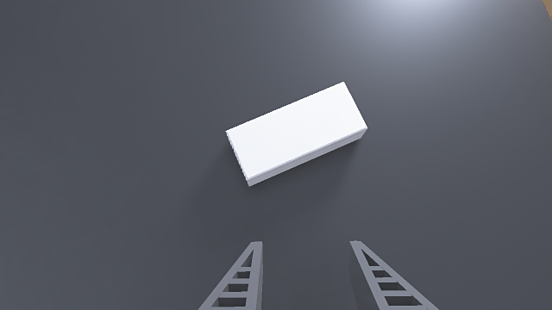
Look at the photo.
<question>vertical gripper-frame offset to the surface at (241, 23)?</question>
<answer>9.0 centimetres up</answer>
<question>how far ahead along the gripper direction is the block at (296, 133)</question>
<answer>about 23.4 centimetres</answer>
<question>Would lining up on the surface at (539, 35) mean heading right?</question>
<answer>yes</answer>
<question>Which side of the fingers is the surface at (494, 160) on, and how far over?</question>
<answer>19.8 centimetres right</answer>
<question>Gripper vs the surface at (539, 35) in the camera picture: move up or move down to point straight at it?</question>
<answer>up</answer>
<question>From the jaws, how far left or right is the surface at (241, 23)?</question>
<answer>4.8 centimetres left</answer>
